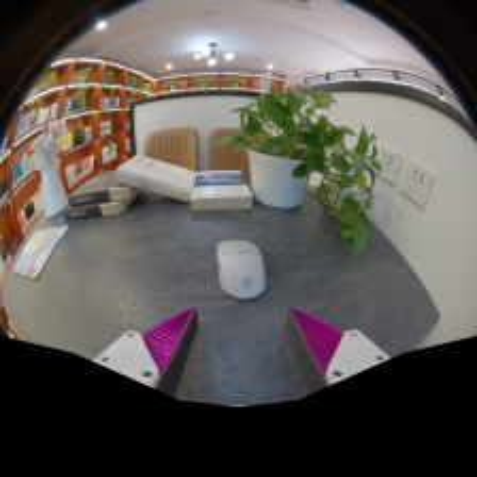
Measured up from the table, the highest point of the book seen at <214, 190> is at 3 centimeters.
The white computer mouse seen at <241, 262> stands 4 centimeters high.
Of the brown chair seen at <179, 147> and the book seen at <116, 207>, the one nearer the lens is the book.
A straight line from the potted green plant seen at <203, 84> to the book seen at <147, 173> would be 450 centimeters long.
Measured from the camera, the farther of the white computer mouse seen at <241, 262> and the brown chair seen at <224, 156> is the brown chair.
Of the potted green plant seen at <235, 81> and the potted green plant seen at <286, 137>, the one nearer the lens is the potted green plant seen at <286, 137>.
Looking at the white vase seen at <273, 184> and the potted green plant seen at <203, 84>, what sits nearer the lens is the white vase.
